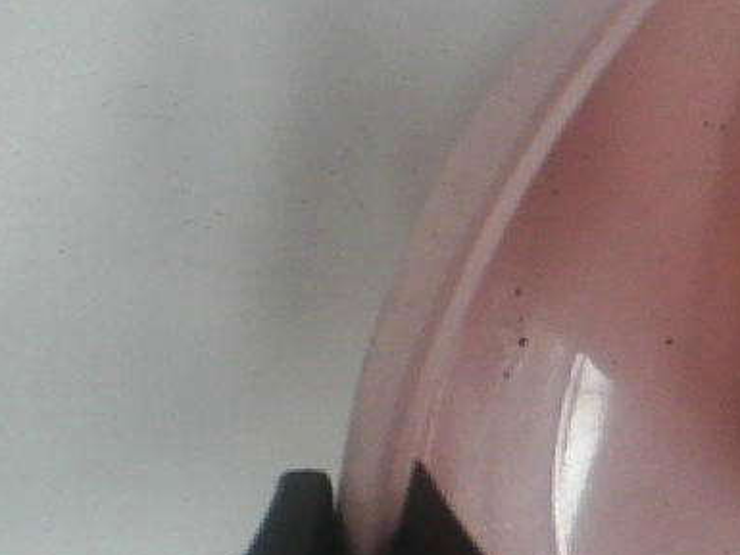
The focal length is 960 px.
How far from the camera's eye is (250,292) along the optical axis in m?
0.21

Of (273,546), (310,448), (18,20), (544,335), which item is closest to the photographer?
(273,546)

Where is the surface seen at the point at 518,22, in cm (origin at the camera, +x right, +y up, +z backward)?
(3.4, 5.9, -22.5)

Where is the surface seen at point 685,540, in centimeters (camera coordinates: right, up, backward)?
(4.6, -3.9, -14.5)

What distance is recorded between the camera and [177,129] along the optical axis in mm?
199

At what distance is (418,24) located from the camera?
216 mm

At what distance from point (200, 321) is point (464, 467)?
9.4 centimetres

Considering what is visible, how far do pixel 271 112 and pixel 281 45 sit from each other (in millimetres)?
14

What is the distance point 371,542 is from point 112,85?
0.13 metres

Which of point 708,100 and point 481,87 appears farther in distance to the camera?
point 481,87

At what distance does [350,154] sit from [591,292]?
0.304ft

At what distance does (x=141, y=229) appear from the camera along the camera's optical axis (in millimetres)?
199

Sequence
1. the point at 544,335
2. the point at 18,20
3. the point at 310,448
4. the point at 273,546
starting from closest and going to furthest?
the point at 273,546
the point at 544,335
the point at 18,20
the point at 310,448

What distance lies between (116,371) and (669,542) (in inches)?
4.50

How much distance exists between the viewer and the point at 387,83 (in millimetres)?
215

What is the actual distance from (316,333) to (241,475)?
3.6 cm

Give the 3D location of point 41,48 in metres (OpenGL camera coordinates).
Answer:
(-0.065, 0.045, -0.188)

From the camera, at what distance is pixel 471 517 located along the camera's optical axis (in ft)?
0.42

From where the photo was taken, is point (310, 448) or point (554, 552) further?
point (310, 448)

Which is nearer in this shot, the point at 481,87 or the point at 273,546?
the point at 273,546

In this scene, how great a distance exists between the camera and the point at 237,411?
0.21 m

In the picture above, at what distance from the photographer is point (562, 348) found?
0.13m

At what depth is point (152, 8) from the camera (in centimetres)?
19.5
